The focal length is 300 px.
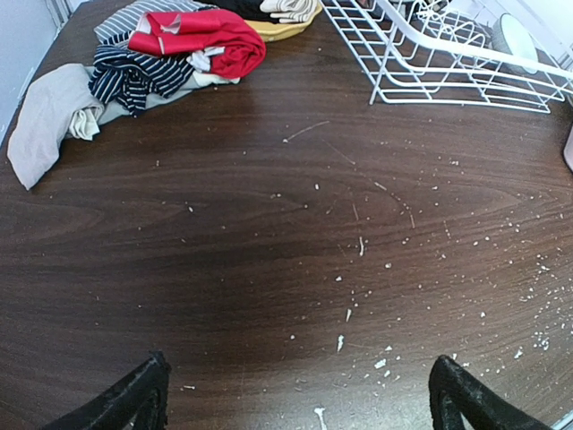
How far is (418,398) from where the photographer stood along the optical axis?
203 mm

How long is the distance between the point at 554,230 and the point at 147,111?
1.637 ft

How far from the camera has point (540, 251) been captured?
0.893 feet

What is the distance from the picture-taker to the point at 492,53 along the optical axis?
0.210m

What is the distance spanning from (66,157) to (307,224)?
24.9 centimetres

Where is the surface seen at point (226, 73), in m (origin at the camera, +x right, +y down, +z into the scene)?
(-0.063, -0.137, 0.249)

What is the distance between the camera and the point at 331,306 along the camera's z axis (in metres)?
0.224

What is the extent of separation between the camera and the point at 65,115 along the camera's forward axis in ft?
0.699

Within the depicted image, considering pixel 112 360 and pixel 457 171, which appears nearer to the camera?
pixel 112 360

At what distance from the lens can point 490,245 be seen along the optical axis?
26.4 cm

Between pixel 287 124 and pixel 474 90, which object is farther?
pixel 474 90

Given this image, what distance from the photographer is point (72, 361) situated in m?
0.177

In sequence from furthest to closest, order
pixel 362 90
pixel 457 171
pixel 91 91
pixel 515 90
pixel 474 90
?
pixel 515 90, pixel 474 90, pixel 362 90, pixel 457 171, pixel 91 91

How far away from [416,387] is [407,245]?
0.122 metres

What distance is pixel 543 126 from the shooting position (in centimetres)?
36.6

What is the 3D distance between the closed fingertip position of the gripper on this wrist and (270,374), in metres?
0.122

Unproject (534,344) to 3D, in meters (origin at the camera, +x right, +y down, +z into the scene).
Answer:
(0.251, 0.127, 0.230)

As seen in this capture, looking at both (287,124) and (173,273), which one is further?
(287,124)

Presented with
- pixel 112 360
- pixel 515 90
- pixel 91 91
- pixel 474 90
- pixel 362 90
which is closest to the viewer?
pixel 112 360

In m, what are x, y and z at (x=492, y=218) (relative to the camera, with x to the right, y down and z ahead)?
(0.212, -0.006, 0.277)

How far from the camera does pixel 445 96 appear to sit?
1.101 ft

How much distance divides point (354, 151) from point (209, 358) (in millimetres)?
220

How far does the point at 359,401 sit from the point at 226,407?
0.099 metres

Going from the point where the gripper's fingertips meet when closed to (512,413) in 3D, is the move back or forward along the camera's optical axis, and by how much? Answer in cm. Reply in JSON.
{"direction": "back", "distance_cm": 4.1}

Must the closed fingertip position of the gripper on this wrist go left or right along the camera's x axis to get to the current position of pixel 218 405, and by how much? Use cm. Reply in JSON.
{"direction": "left", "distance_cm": 5.7}

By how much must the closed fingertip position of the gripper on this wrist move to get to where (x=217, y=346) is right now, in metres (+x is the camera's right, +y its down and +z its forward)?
(-0.058, 0.037, 0.108)

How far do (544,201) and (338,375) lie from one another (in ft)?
1.123
